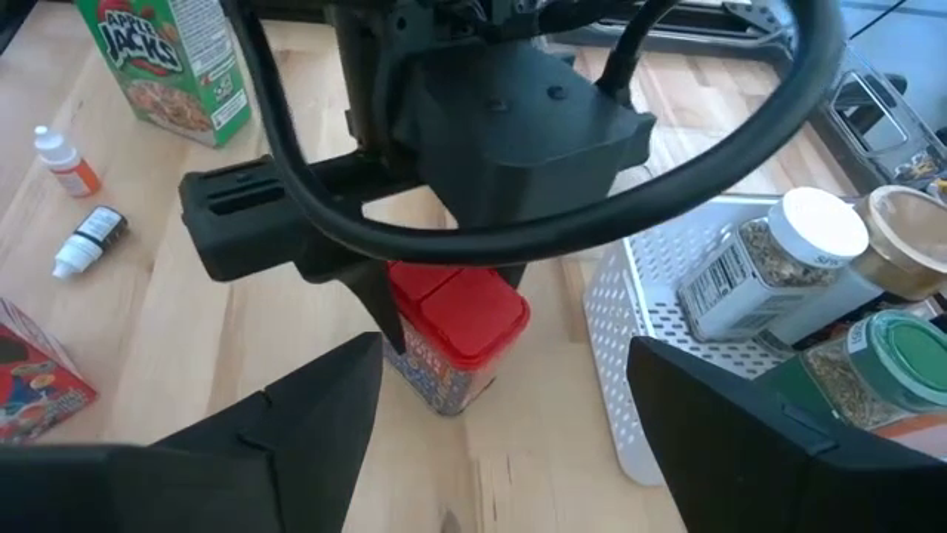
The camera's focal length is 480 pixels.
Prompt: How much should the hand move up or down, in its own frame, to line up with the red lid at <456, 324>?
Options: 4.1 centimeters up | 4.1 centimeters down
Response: 4.1 centimeters down

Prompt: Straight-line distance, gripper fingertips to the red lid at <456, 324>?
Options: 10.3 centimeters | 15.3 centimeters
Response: 10.3 centimeters

